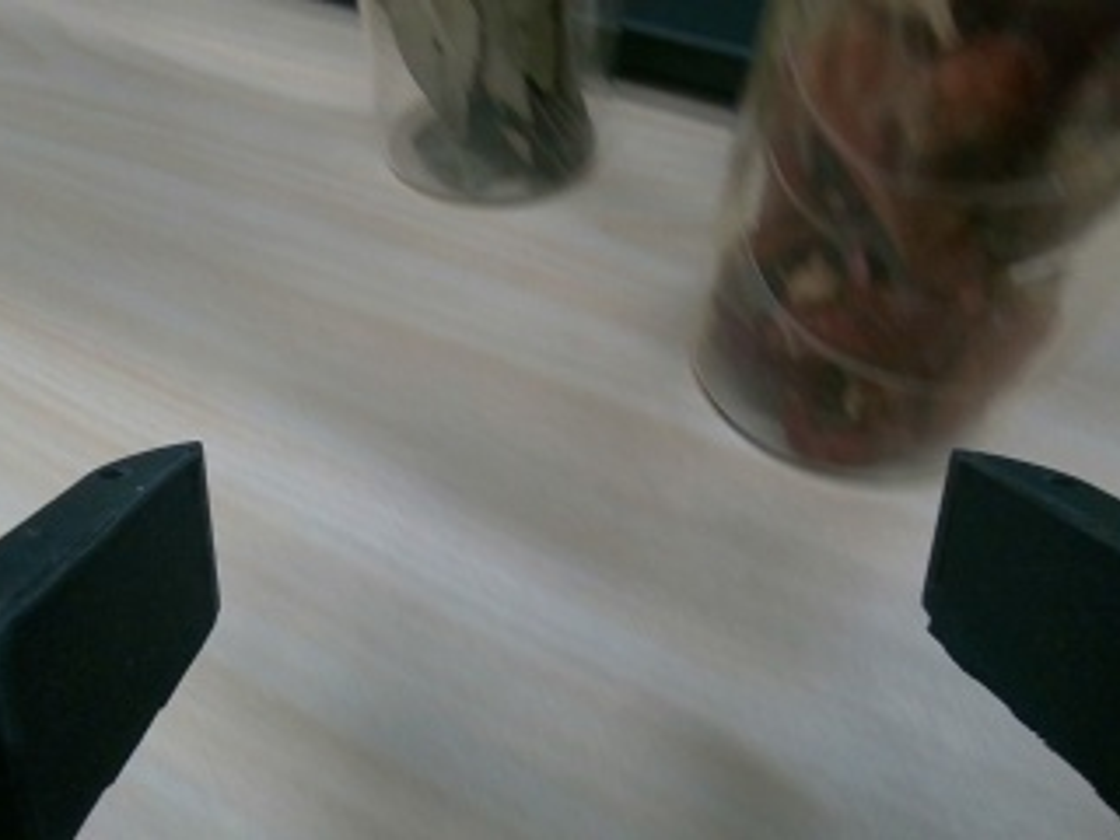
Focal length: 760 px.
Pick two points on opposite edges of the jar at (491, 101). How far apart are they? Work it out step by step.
True size ≈ 5.8 cm
Edges: (376, 101), (600, 101)
Apparent size = 600 − 376 = 224 px
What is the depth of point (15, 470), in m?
0.152
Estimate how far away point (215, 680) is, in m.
0.125
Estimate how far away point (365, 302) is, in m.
0.180
